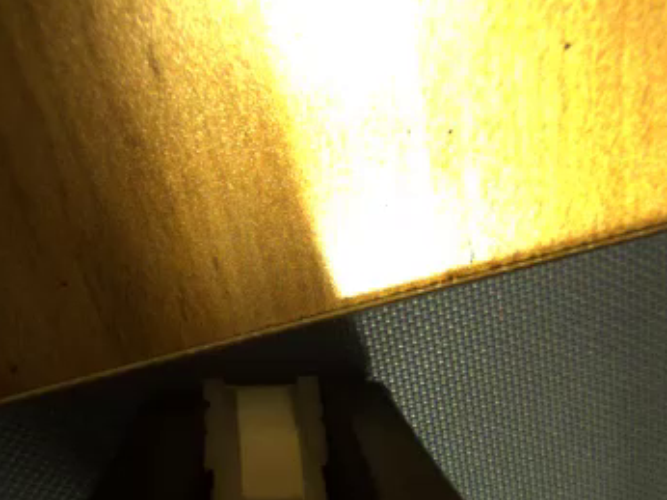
Say the depth of the point at column 361, row 62. (in centimetres)
10.5cm
Tell me if the point at column 180, row 66 is nearer to the camera than 5.5cm.
no
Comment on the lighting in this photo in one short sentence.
The lighting is very uneven, with an overexposed bright patch beside deep shadow.
What depth would a depth sensor at the camera report for the point at column 182, row 55, in centimetres?
10.1cm
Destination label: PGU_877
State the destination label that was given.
PGU_877
Please report the distance between the lens and the wooden table at column 27, row 118. (in centimetres)
10.1cm
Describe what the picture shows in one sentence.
A gripper with a pale middle part points towards the straight edge of a wood-grained surface, with a grey textured surface alongside it.
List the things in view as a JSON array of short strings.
["wooden surface", "grey textured surface", "gripper"]
